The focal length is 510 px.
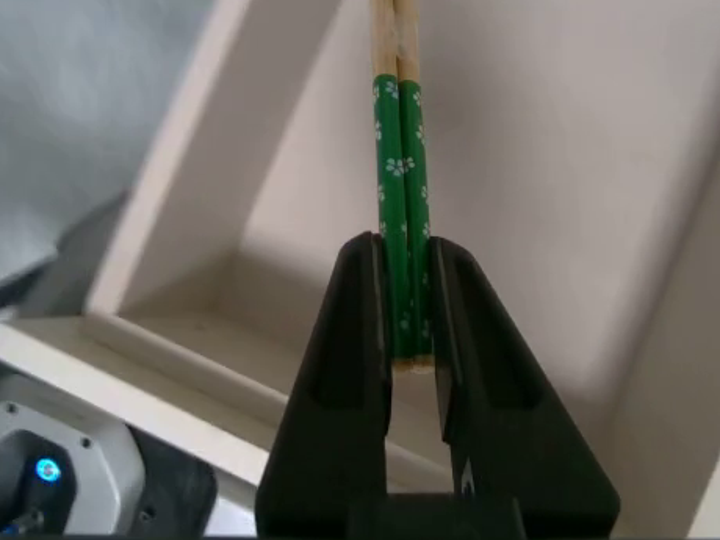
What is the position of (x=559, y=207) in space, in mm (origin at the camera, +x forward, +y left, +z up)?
(394, -155, 49)

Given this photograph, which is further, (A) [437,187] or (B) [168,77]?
(B) [168,77]

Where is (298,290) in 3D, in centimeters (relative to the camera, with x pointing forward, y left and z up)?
(42.1, 5.0, -1.7)

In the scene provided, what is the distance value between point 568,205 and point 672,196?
3.08 inches

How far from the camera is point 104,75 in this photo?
2.807 ft

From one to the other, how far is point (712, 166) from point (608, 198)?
7.4 cm

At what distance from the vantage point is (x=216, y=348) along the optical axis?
32.1cm

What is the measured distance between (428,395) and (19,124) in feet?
2.870

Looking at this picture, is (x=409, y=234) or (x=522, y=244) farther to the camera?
(x=522, y=244)

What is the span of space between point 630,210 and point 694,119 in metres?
0.085

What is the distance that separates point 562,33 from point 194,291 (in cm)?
35.0

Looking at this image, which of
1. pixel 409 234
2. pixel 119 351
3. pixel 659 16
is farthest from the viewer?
pixel 659 16

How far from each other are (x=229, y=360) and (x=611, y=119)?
33.4 centimetres

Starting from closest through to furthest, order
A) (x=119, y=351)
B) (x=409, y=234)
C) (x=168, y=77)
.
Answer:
(x=409, y=234)
(x=119, y=351)
(x=168, y=77)

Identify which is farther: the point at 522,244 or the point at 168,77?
the point at 168,77

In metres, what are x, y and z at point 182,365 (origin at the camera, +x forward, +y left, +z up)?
(0.285, 0.098, -0.053)

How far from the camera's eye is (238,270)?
0.429 metres

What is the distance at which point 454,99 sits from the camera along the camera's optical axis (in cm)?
41.1

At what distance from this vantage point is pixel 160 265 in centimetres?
32.9

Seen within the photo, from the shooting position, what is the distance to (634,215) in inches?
15.28

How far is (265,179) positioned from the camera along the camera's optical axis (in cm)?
42.5

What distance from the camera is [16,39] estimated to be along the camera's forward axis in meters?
0.881

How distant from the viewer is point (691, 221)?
0.370m
